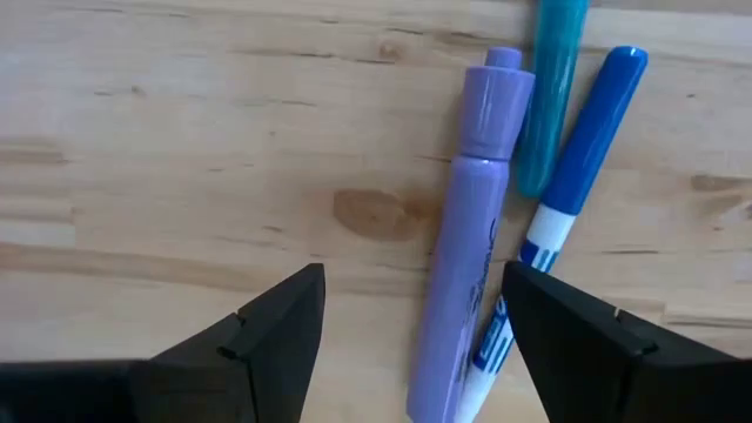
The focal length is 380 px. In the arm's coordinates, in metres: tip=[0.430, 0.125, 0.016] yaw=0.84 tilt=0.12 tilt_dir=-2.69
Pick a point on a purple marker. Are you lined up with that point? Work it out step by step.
Purple marker: at (463, 223)
Spot straight below the gripper: (421, 245)
Gap right in the image: about 0.012 m
Gap up in the image: about 0.014 m
Image right, in the arm's axes = (cos(yaw), sin(yaw)) = (cos(0.84), sin(0.84)) = (0.667, 0.745)
Image up, in the arm's axes = (-sin(yaw), cos(yaw)) = (-0.745, 0.667)
Move = gap right * image right + gap up * image up = 0.012 * (0.667, 0.745) + 0.014 * (-0.745, 0.667) = (-0.002, 0.018) m
Target = tip + move = (0.430, 0.125) + (-0.002, 0.018) = (0.428, 0.143) m
Length of the move = sqrt((-0.002)^2 + 0.018^2) = 0.018 m
Lined up (within 0.02 m)? 0.018 < 0.02, so yes
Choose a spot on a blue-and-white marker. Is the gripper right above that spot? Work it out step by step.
Blue-and-white marker: at (577, 165)
Spot straight below the gripper: (421, 245)
Gap right in the image: about 0.044 m
Gap up in the image: about 0.030 m
Image right, in the arm's axes = (cos(yaw), sin(yaw)) = (cos(0.84), sin(0.84)) = (0.667, 0.745)
Image up, in the arm's axes = (-sin(yaw), cos(yaw)) = (-0.745, 0.667)
Move = gap right * image right + gap up * image up = 0.044 * (0.667, 0.745) + 0.030 * (-0.745, 0.667) = (0.007, 0.053) m
Target = tip + move = (0.430, 0.125) + (0.007, 0.053) = (0.437, 0.178) m
Length of the move = sqrt(0.007^2 + 0.053^2) = 0.053 m
Lined up (within 0.02 m)? 0.053 >= 0.02, so no
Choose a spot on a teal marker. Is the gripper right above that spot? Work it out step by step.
Teal marker: at (550, 81)
Spot straight below the gripper: (421, 245)
Gap right in the image: about 0.033 m
Gap up in the image: about 0.054 m
Image right, in the arm's axes = (cos(yaw), sin(yaw)) = (cos(0.84), sin(0.84)) = (0.667, 0.745)
Image up, in the arm's axes = (-sin(yaw), cos(yaw)) = (-0.745, 0.667)
Move = gap right * image right + gap up * image up = 0.033 * (0.667, 0.745) + 0.054 * (-0.745, 0.667) = (-0.018, 0.061) m
Target = tip + move = (0.430, 0.125) + (-0.018, 0.061) = (0.412, 0.186) m
Length of the move = sqrt((-0.018)^2 + 0.061^2) = 0.064 m
Lined up (within 0.02 m)? 0.064 >= 0.02, so no
